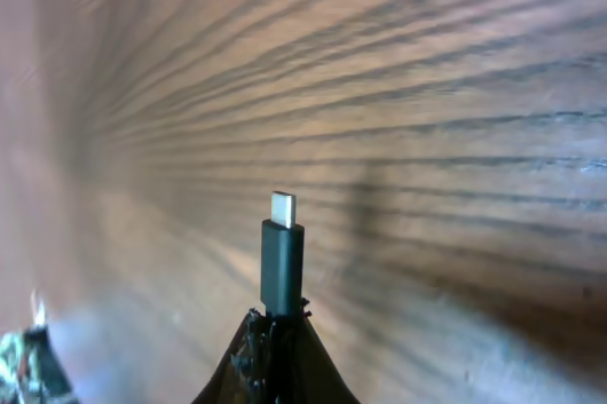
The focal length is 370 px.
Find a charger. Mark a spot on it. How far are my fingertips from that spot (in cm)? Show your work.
Where the fingertips would meet: pixel (285, 335), depth ≈ 9.5 cm
Charger: pixel (281, 275), depth ≈ 8.6 cm
Forward = object depth - fingertip depth = 8.6 - 9.5 = -0.9 cm
Right of the fingertips ≈ -0.1 cm
Down from the fingertips ≈ -1.7 cm
Distance = √(forward² + right² + down²) = √((-0.9)² + (-0.1)² + (-1.7)²) = 1.9 cm
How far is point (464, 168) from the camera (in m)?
0.087
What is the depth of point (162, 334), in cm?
25.2
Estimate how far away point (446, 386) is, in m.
0.100
